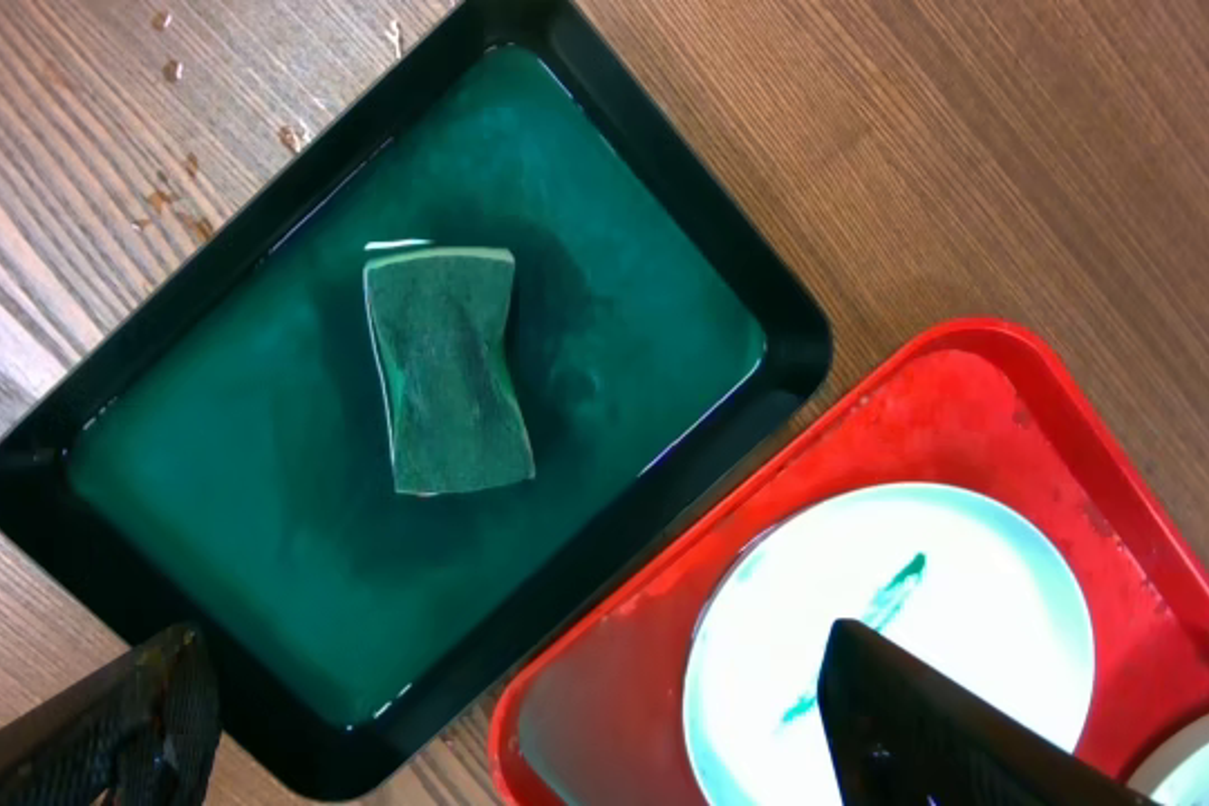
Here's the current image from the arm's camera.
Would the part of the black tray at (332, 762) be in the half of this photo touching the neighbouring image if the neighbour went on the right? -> no
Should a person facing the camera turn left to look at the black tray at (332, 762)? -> no
